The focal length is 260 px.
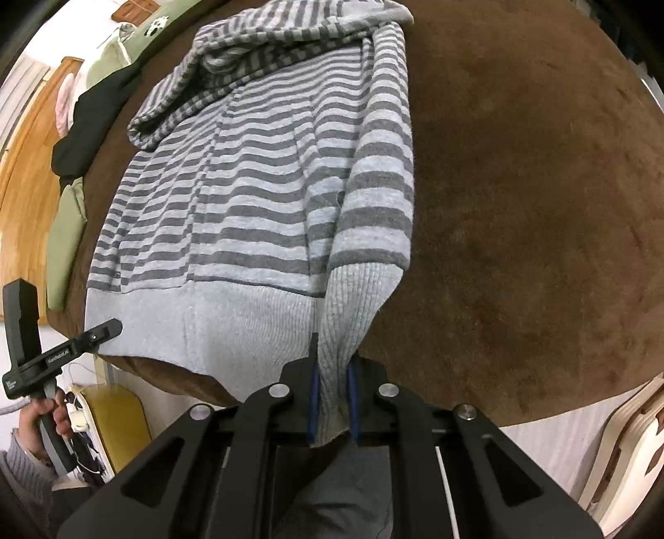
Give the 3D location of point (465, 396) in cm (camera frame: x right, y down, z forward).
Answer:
(8.5, 7.7, 13.3)

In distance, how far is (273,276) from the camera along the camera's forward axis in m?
0.17

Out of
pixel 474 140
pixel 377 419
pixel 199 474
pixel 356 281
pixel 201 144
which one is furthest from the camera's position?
pixel 201 144

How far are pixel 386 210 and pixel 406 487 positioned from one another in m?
0.12

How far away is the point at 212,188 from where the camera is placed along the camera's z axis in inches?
7.97

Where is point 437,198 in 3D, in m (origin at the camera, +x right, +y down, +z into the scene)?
(0.069, -0.050, 0.150)

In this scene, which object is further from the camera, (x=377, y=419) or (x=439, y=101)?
(x=439, y=101)

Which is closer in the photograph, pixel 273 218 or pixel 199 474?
pixel 199 474

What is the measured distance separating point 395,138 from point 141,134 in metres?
0.42

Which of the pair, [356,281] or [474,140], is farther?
[474,140]

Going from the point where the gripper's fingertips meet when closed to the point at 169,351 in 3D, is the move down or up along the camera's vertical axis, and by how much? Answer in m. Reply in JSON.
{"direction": "down", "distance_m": 0.030}

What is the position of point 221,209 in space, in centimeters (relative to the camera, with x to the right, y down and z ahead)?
(-9.1, -5.5, 19.4)

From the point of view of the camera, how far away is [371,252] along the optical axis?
121 millimetres

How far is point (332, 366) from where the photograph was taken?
109 mm

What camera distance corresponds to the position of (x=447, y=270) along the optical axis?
144 mm

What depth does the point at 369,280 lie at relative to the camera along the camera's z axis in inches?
4.72

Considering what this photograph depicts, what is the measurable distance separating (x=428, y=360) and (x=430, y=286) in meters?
0.05

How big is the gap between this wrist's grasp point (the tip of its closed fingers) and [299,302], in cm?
4.2

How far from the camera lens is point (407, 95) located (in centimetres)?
16.1

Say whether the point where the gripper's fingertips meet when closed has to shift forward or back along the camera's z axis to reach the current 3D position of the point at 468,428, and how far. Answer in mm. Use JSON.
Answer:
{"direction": "back", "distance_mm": 69}

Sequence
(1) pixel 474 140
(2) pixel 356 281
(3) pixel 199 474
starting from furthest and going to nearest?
(1) pixel 474 140
(2) pixel 356 281
(3) pixel 199 474

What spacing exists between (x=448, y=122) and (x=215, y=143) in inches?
8.62

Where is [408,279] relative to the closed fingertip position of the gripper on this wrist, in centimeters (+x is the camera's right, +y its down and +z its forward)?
(4.6, -3.4, 2.4)

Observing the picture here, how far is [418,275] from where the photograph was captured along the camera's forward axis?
15.1 centimetres

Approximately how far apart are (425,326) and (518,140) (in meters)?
0.16

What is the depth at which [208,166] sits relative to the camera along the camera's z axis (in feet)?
0.70

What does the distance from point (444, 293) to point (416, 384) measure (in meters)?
0.06
